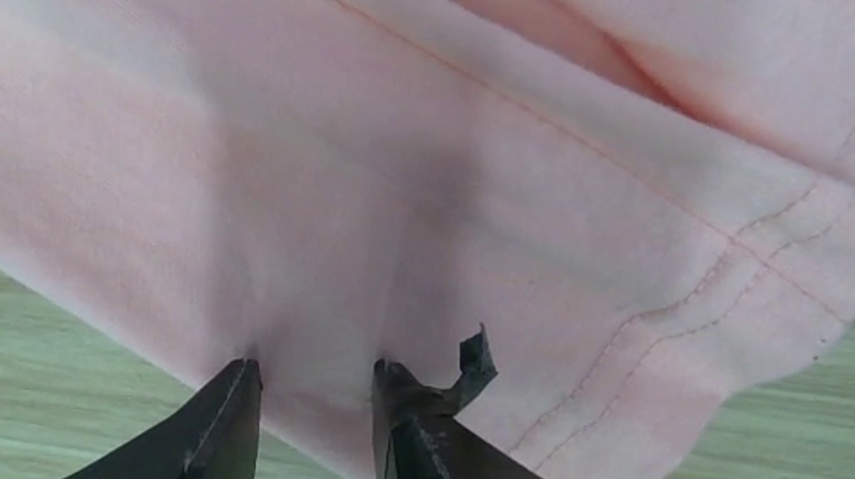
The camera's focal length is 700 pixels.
Query: Say how far the tool tip is from the cloth at x=313, y=122.
1) 2 cm
2) 3 cm
3) 1 cm
4) 5 cm
Result: 4) 5 cm
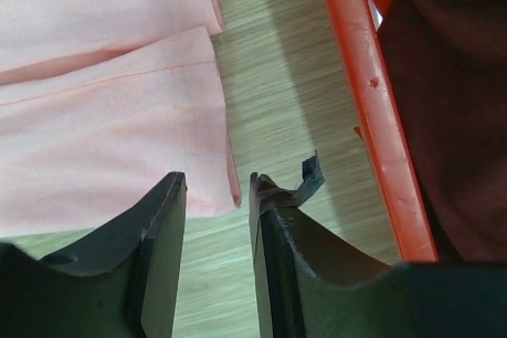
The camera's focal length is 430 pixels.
Query: Say how far the tool tip is from the cloth at x=478, y=32.
1) 40 cm
2) 12 cm
3) 22 cm
Result: 2) 12 cm
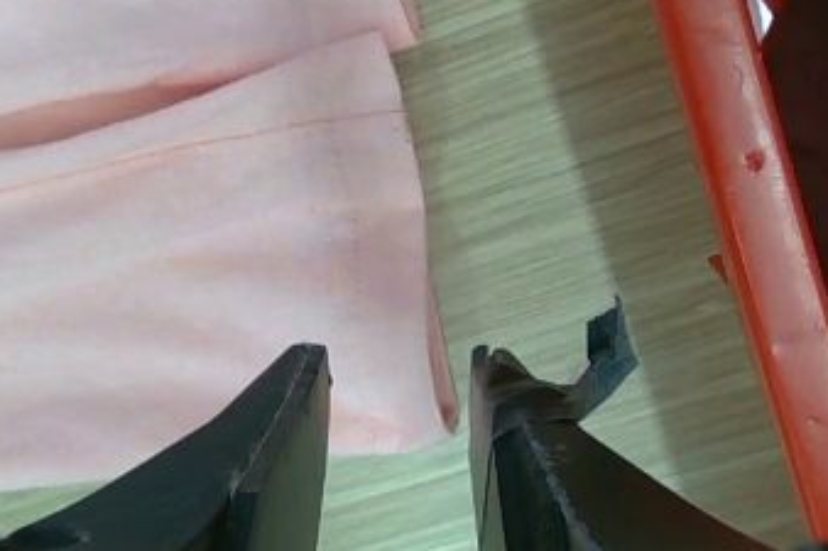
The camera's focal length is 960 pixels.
Query: Say how far the tool tip is from the cloth at x=8, y=319.
1) 15 cm
2) 8 cm
Result: 1) 15 cm
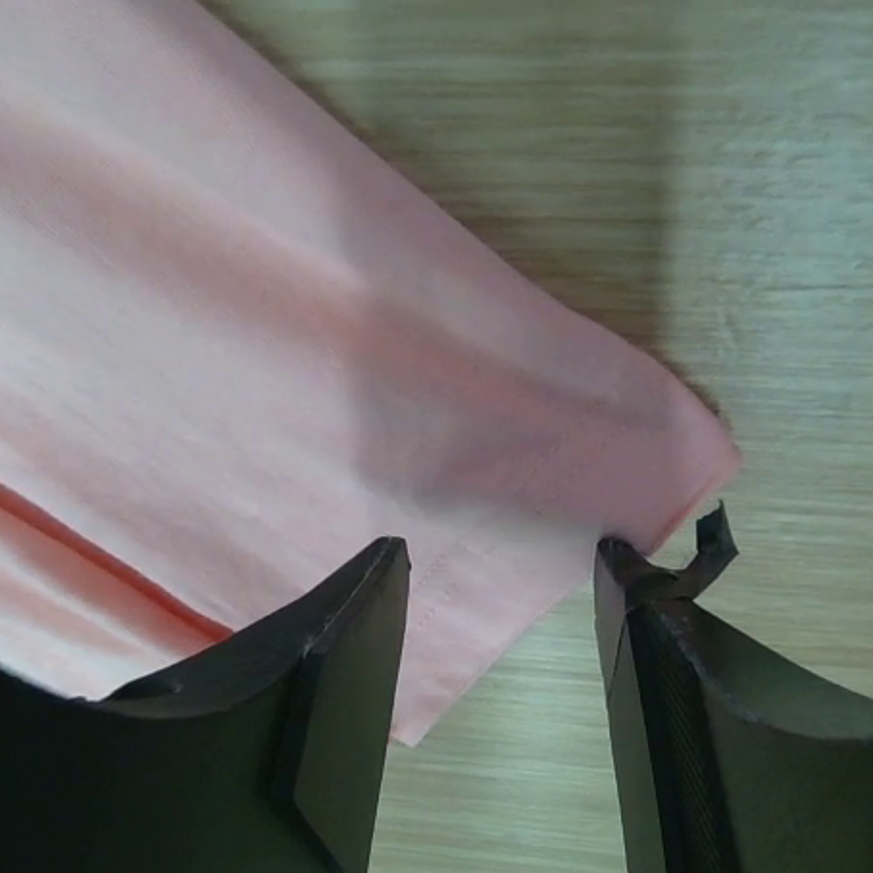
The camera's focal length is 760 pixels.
Query: Say how far the tool tip is from the cloth at x=204, y=356.
1) 10 cm
2) 7 cm
Result: 2) 7 cm
